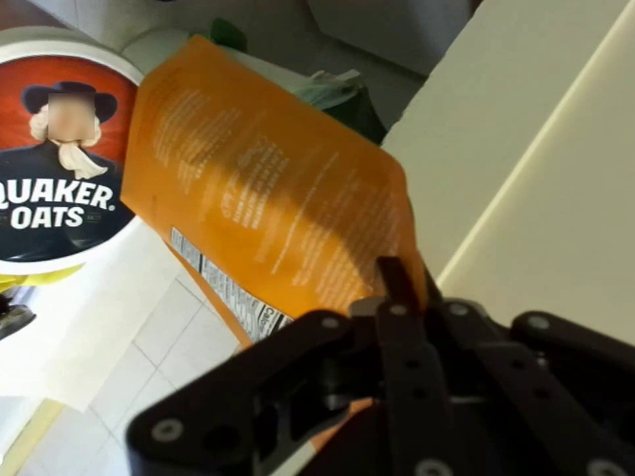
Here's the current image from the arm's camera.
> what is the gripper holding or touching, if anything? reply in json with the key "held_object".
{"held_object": "orange pouch"}
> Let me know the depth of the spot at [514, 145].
about 24.8 cm
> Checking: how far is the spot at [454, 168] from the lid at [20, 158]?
about 21.9 cm
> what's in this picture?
a black robot gripper is at an orange pouch, with a quaker oats container next to it and a pale tiled surface below.
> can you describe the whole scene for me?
a black gripper reaches in from the bottom right and has hold of an orange pouch covered in small printed text. to the left is a round quaker oats container, and a cream-coloured flat surface runs along the right side. light tiles show below, and there's some green and clear packaging in the shadows behind the pouch.
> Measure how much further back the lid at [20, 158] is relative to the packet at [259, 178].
about 4.9 cm
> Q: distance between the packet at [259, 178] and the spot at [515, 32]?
about 17.4 cm
